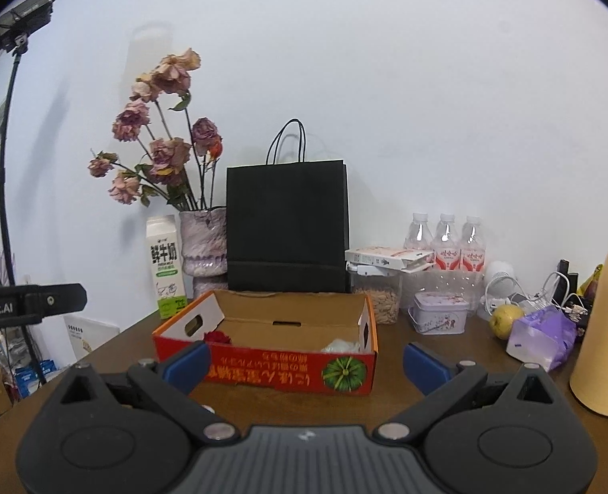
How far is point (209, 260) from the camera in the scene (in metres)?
0.625

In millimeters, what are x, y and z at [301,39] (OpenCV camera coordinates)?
(-7, -515, 605)

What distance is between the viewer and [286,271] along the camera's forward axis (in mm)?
594

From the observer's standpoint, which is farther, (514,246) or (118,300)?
(118,300)

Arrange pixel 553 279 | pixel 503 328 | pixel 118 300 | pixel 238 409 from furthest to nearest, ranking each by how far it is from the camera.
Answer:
pixel 118 300, pixel 553 279, pixel 503 328, pixel 238 409

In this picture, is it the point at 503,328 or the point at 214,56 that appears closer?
the point at 503,328

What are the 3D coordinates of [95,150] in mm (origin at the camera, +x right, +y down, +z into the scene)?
(-715, -350, 802)

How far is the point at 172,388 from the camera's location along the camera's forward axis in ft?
0.223

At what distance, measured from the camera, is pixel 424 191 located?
611 millimetres

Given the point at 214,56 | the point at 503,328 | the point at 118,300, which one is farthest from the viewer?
the point at 118,300

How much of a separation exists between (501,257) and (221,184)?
2.301 feet

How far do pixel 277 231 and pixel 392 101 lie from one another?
38.9 cm

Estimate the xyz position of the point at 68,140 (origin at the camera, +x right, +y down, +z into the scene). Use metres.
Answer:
(-0.913, -0.443, 0.831)

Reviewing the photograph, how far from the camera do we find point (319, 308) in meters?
0.576

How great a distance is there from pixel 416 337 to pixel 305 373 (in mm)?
259

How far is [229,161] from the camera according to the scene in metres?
0.702

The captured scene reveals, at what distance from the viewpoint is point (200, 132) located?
1.657 feet

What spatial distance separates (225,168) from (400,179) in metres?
0.419

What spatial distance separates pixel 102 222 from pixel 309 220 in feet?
2.461

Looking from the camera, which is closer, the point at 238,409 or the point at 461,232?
the point at 238,409

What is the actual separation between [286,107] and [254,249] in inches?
13.46

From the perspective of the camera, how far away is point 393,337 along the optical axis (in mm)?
521

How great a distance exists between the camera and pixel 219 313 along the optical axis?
23.75 inches
